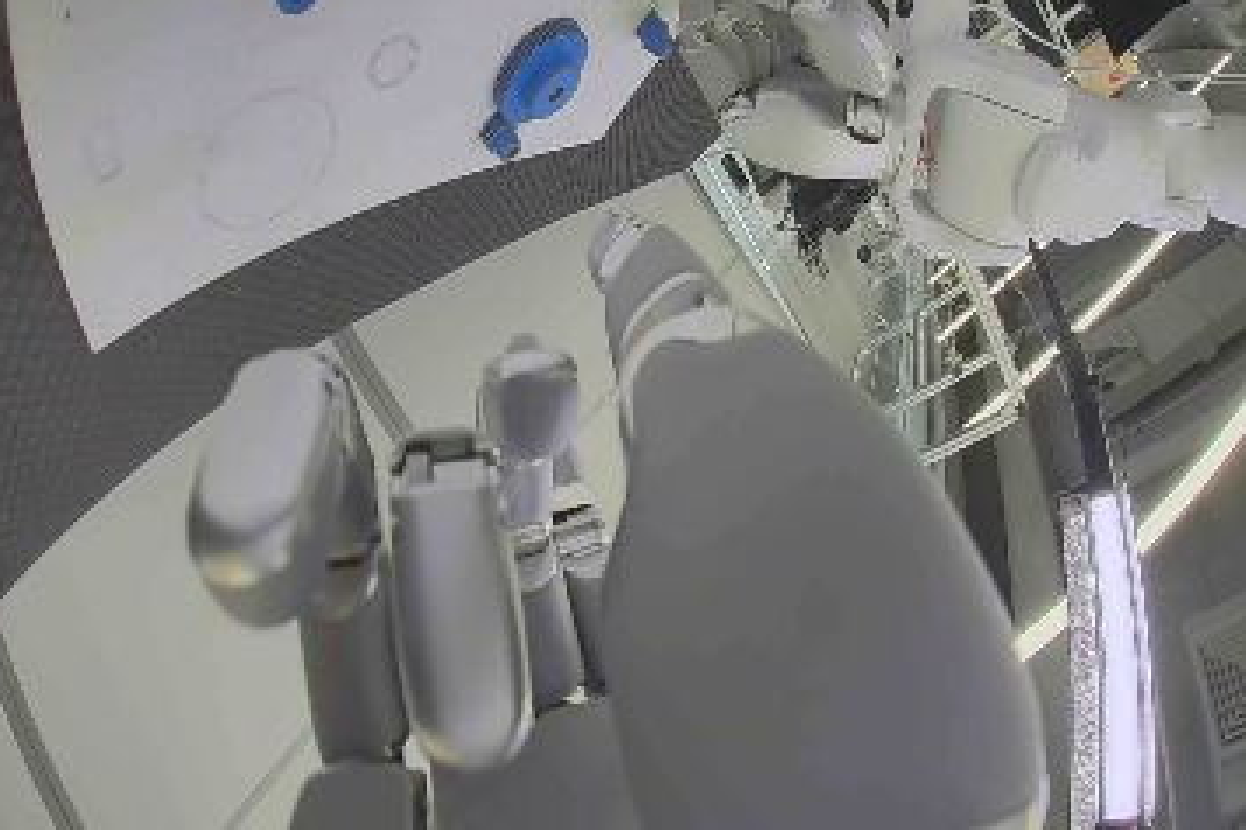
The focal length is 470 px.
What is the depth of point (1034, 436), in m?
2.358
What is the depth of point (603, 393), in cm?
131.3
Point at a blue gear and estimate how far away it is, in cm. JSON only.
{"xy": [540, 75], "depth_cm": 23.6}
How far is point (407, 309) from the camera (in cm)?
99.5
